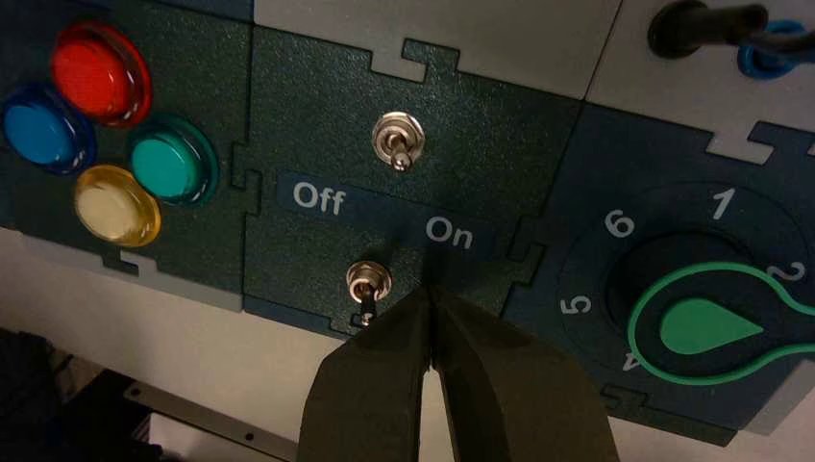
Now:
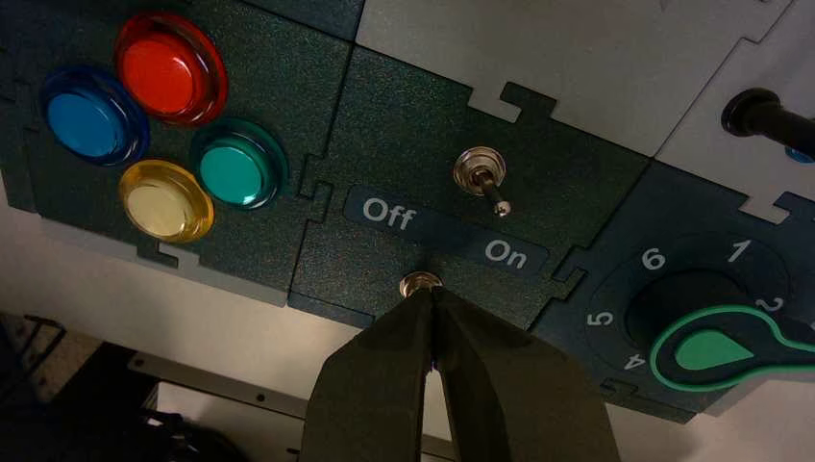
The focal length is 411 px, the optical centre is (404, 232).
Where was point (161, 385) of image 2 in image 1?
[153, 416]
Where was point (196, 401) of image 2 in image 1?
[186, 436]
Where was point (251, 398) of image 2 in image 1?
[240, 437]
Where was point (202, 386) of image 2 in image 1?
[191, 420]
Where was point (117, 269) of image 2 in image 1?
[93, 282]
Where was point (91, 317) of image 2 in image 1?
[74, 332]
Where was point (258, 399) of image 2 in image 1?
[246, 438]
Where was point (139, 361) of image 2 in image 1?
[136, 391]
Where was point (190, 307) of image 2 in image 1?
[160, 321]
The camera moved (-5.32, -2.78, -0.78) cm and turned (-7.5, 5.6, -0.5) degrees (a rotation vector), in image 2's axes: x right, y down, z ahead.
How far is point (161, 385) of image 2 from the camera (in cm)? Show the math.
In image 1: (153, 416)
Lens distortion: small
With the camera's turn undone = (153, 416) rotated by (7.5, -5.6, 0.5) degrees = (107, 362)
Shift in x = 107 - 161 = -54 px
Pixels from centre = 107 - 404 = -297 px
Depth = (focal length * move right - pixels from centre * move ahead) / shift = (411 * (-5.32) - (-297) * (-0.78)) / (-54) = (-2186.52 - 231.66) / (-54) = -2418.18 / (-54) = 44.8 cm
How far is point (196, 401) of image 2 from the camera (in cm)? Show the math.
In image 1: (186, 436)
Lens distortion: small
With the camera's turn undone = (186, 436) rotated by (7.5, -5.6, 0.5) degrees = (144, 380)
Shift in x = 144 - 196 = -52 px
Pixels from centre = 144 - 404 = -260 px
Depth = (focal length * move right - pixels from centre * move ahead) / shift = (411 * (-5.32) - (-260) * (-0.78)) / (-52) = (-2186.52 - 202.8) / (-52) = -2389.32 / (-52) = 45.9 cm
